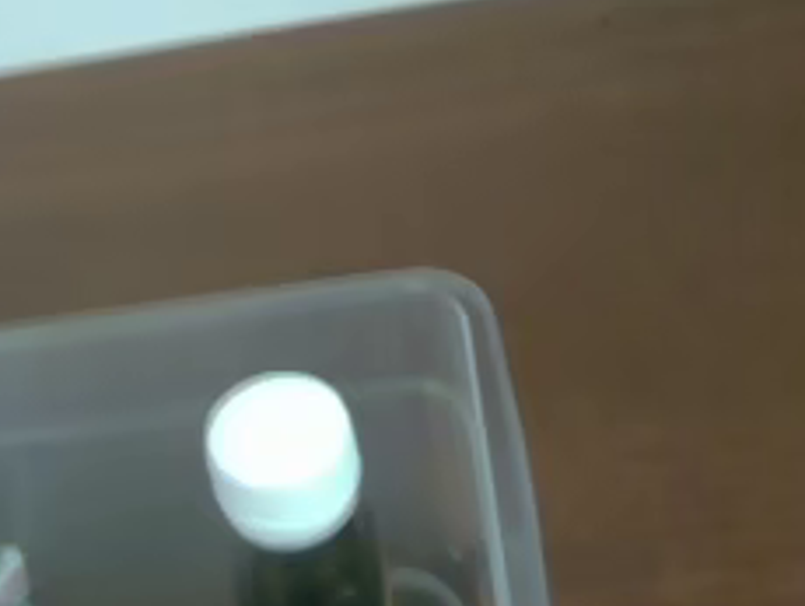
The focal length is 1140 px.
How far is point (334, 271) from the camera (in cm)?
45.7
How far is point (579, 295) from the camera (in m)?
0.421
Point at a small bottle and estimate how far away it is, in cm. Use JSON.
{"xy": [278, 425], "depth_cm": 23.1}
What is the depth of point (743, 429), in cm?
35.6
